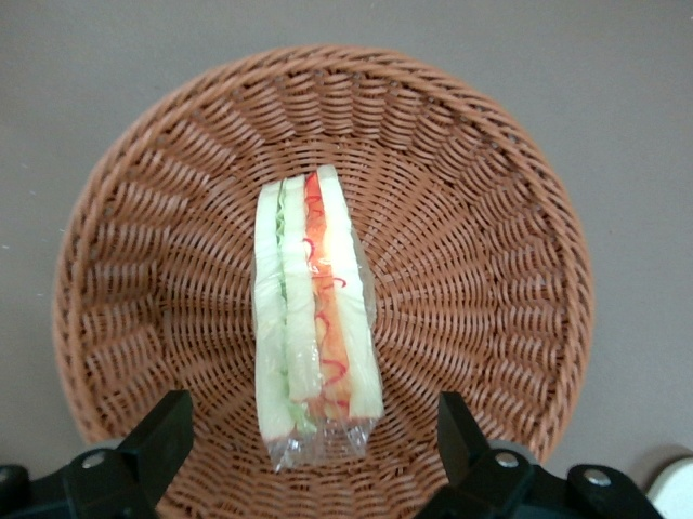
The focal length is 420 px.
- Which object has the greater depth, the spot at [335, 184] or the sandwich?
= spot at [335, 184]
- Is distance camera to the spot at [638, 358] smaller than 0.2 metres? True or false?
= False.
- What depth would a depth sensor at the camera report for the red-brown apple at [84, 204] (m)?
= Not found.
- Depth of the spot at [248, 48] from the viewer (m)?
= 0.272
- Give me the depth of the basket at [509, 270]. Use m.
= 0.265
